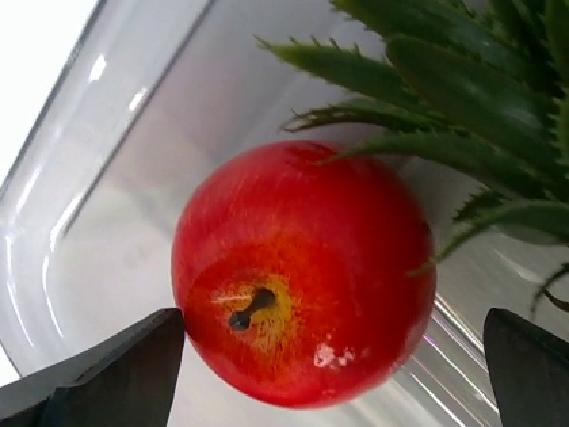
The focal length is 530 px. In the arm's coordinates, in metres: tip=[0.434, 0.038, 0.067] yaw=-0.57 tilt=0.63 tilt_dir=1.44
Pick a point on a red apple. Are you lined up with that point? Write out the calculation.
Red apple: pixel (304, 302)
Where the gripper would land, going straight down: (332, 323)
Gap right in the picture ~ -0.003 m
Gap up in the picture ~ 0.012 m
Picture right, in the arm's axes = (cos(yaw), sin(yaw)) = (cos(-0.57), sin(-0.57)) = (0.842, -0.540)
Picture up, in the arm's axes = (-sin(yaw), cos(yaw)) = (0.540, 0.842)
Move = gap right * picture right + gap up * picture up = -0.003 * (0.842, -0.540) + 0.012 * (0.540, 0.842) = (0.004, 0.012) m
Target = tip + move = (0.434, 0.038) + (0.004, 0.012) = (0.438, 0.050) m
Distance to move = sqrt(0.004**2 + 0.012**2) = 0.013 m
Lined up (within 0.02 m)? 0.013 < 0.02, so yes
